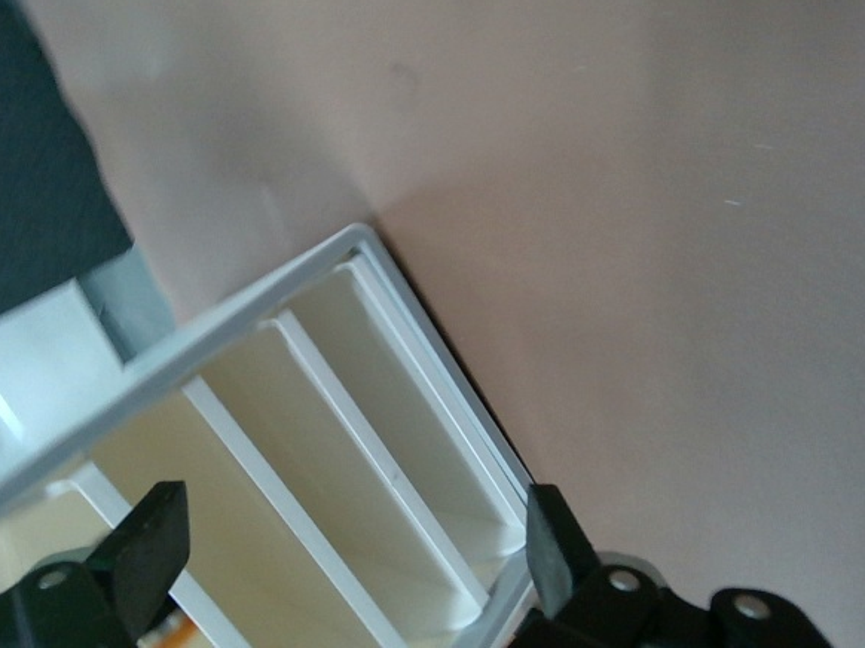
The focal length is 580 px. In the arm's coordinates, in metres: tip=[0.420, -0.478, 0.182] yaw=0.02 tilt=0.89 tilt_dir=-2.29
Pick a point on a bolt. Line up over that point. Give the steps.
Bolt: pixel (748, 604)
Going straight down, the gripper lands at: (624, 228)
Error right in the picture ≈ 0.084 m
Error up in the picture ≈ 0.051 m (measured parallel to the ground, though from here the point appears below the landing spot)
Picture right, in the arm's axes = (cos(yaw), sin(yaw)) = (cos(0.02), sin(0.02)) = (1.000, 0.020)
Picture up, in the arm's axes = (-sin(yaw), cos(yaw)) = (-0.020, 1.000)
Move = error right × picture right + error up × picture up = 0.084 × (1.000, 0.020) + 0.051 × (-0.020, 1.000) = (0.083, 0.053) m
Goal = tip + move = (0.420, -0.478) + (0.083, 0.053) = (0.503, -0.425) m
Distance to move = √(0.083² + 0.053²) = 0.098 m
Lined up before moving (within 0.02 m)? 0.098 ≥ 0.02, so no
